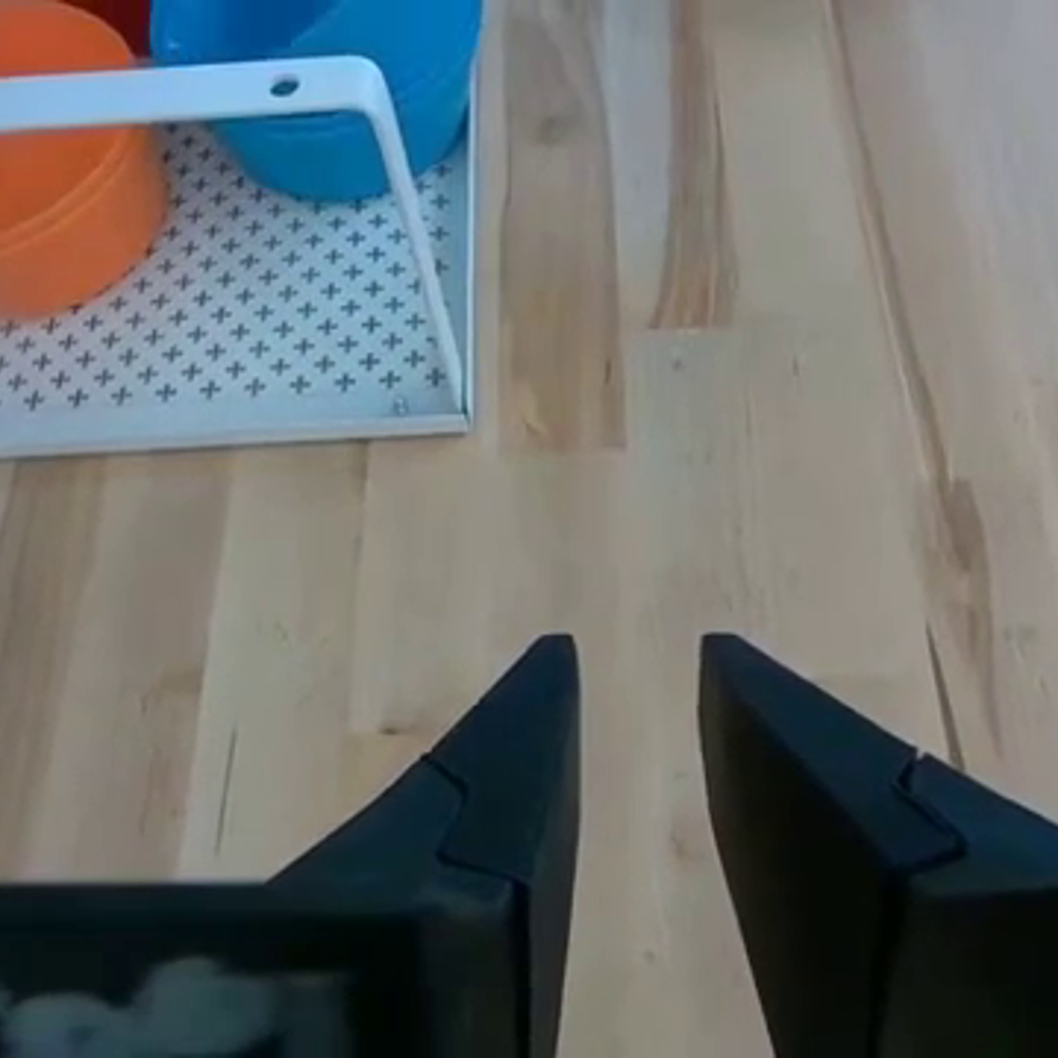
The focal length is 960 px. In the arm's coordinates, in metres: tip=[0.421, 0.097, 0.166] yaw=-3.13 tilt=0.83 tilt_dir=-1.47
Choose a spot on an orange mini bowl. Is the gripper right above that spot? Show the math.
Orange mini bowl: at (74, 201)
Spot straight below the gripper: (670, 877)
Offset right in the picture ≈ -0.182 m
Offset up in the picture ≈ 0.201 m
Picture right, in the arm's axes = (cos(yaw), sin(yaw)) = (cos(-3.13), sin(-3.13)) = (-1.000, -0.012)
Picture up, in the arm's axes = (-sin(yaw), cos(yaw)) = (0.012, -1.000)
Move = offset right * picture right + offset up * picture up = -0.182 * (-1.000, -0.012) + 0.201 * (0.012, -1.000) = (0.184, -0.199) m
Target = tip + move = (0.421, 0.097) + (0.184, -0.199) = (0.605, -0.102) m
Distance to move = sqrt(0.184^2 + (-0.199)^2) = 0.271 m
Lined up (within 0.02 m)? 0.271 >= 0.02, so no
